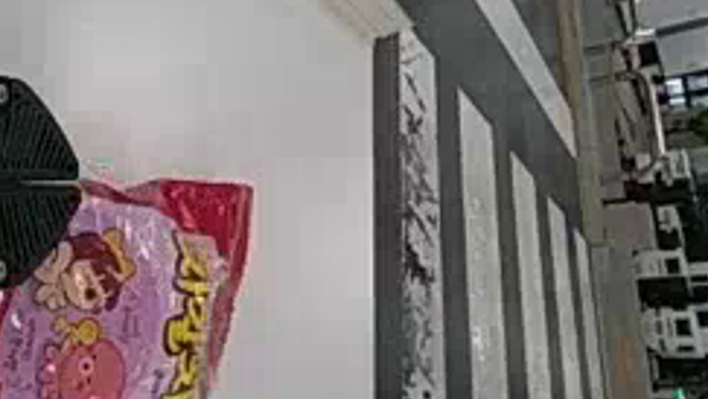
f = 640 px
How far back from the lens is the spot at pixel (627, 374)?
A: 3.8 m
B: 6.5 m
B: 6.5 m
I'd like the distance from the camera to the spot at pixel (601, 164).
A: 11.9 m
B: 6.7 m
B: 6.7 m
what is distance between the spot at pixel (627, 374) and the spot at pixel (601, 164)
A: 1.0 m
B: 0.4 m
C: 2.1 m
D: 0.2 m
C: 2.1 m
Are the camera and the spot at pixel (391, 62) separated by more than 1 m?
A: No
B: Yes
B: Yes
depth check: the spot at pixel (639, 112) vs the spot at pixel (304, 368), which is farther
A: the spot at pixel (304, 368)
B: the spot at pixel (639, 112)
B: the spot at pixel (639, 112)
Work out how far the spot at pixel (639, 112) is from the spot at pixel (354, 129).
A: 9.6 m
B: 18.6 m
A: 9.6 m
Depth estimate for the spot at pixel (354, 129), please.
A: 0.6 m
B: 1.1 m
A: 0.6 m
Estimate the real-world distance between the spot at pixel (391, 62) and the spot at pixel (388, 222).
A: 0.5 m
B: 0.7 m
B: 0.7 m
